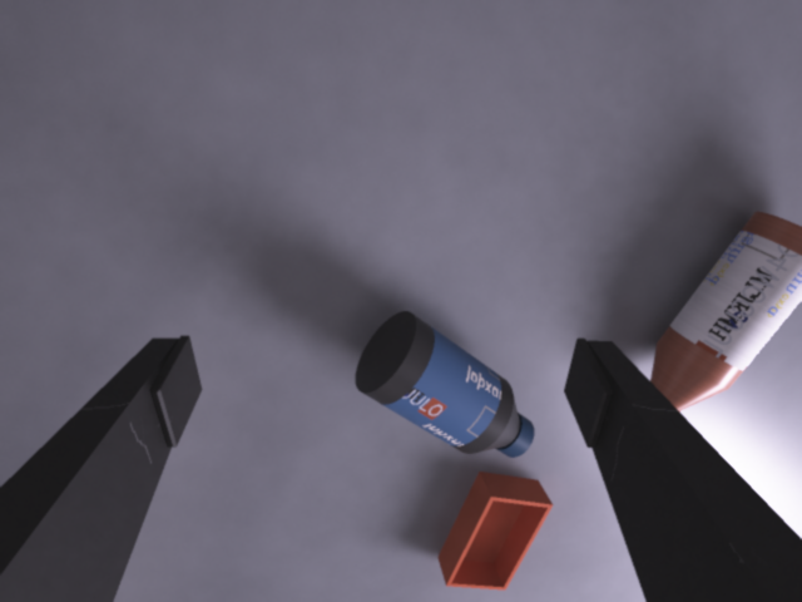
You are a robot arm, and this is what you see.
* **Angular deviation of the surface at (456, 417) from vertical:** 89°
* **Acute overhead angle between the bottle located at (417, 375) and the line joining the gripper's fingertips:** 39°
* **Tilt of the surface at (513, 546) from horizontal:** 90°
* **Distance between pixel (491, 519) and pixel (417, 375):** 0.208 m
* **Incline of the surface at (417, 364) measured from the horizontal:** 27°
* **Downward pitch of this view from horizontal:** 63°
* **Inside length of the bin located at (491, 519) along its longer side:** 0.089 m
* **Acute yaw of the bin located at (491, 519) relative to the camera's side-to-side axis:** 71°
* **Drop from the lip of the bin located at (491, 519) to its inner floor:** 0.024 m
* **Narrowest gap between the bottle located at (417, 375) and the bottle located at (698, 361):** 0.084 m
